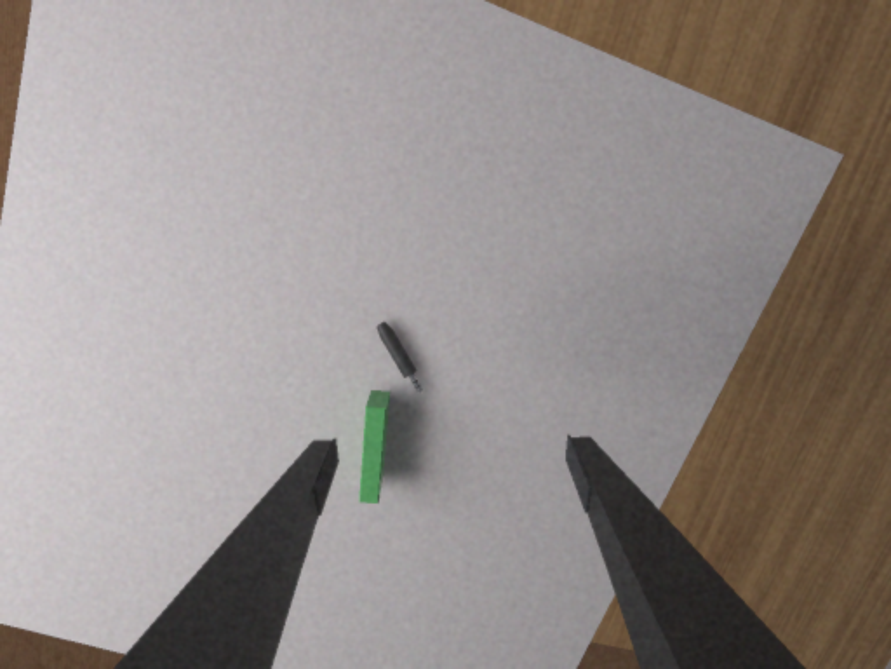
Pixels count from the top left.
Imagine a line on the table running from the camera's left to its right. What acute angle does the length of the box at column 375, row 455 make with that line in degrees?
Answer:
84°
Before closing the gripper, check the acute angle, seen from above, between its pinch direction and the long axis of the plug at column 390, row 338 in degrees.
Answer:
63°
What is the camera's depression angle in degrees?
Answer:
76°
